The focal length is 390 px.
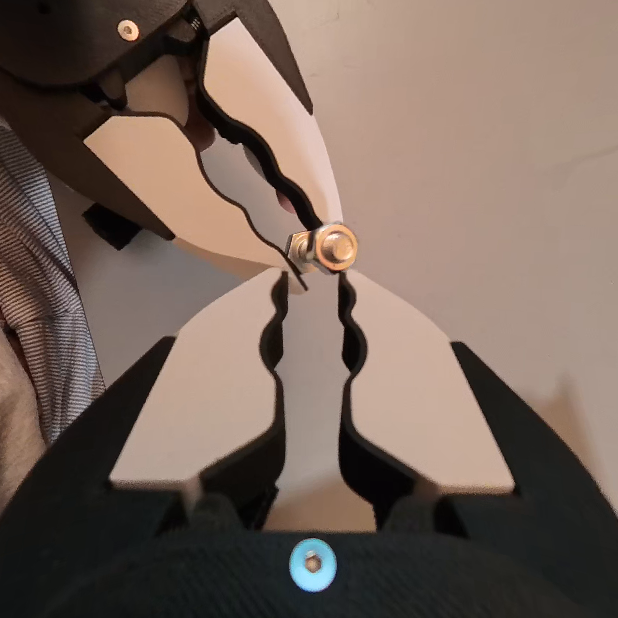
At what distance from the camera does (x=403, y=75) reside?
10.29 inches

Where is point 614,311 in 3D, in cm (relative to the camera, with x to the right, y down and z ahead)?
(23.7, 0.1, 29.7)

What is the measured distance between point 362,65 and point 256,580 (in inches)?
11.39

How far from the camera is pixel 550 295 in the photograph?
28.7 centimetres

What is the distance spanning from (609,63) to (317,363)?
12.58 inches

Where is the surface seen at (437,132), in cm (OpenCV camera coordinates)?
(9.0, -12.4, 26.7)

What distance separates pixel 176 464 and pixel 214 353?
0.029 m

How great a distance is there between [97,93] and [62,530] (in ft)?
0.430

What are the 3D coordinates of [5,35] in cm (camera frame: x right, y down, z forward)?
(-8.7, -7.8, 11.0)

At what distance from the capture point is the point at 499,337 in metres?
0.281

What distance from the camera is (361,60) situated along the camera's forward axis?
0.256 metres

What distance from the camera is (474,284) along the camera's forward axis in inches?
10.88

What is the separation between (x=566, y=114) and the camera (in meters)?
0.284

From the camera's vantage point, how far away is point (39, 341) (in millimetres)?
284

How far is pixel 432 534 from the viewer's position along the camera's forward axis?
5.9 cm

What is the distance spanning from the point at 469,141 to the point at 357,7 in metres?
0.118

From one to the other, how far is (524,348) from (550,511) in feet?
0.833

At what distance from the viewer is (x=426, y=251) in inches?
10.59

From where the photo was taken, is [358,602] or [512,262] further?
[512,262]
